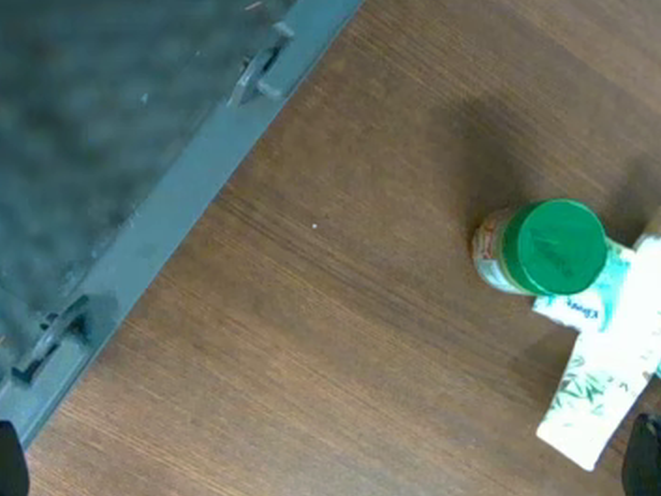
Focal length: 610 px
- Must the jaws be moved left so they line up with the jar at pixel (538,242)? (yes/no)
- no
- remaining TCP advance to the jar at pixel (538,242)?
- about 29.2cm
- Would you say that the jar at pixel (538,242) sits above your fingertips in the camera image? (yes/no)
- yes
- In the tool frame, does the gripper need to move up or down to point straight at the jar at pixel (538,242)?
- down
